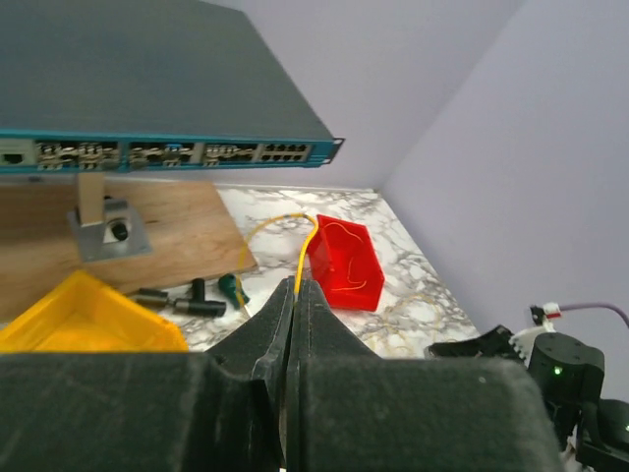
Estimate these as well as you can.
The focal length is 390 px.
the surface at (267,246)/the surface at (160,418) farther from lens - The surface at (267,246)
the surface at (555,19)/the surface at (389,225) farther from lens - The surface at (389,225)
the surface at (260,296)/the surface at (1,145) farther from lens - The surface at (260,296)
the surface at (139,203) range from camera - 65.8 cm
the surface at (555,19) ↔ the surface at (260,296) distance - 79.3 cm
the surface at (1,145) ↔ the surface at (267,246) distance - 50.5 cm
